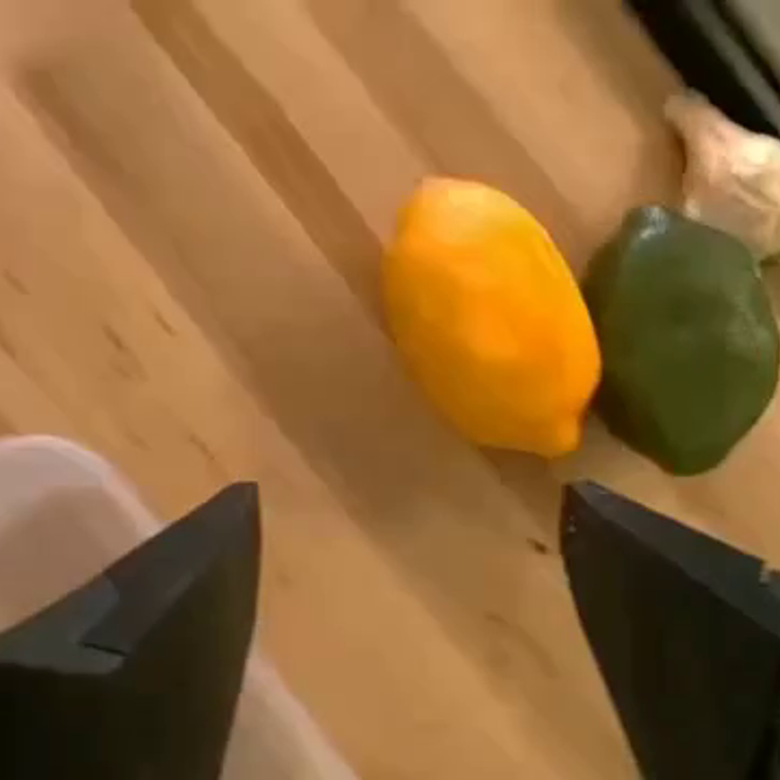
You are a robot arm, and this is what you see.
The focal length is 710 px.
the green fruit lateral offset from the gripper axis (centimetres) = right: 7.3
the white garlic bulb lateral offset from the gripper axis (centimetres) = right: 10.6
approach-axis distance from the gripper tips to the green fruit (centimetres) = 8.9
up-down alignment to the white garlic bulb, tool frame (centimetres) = up: 3.8
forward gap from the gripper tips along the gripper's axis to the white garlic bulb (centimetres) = 11.8
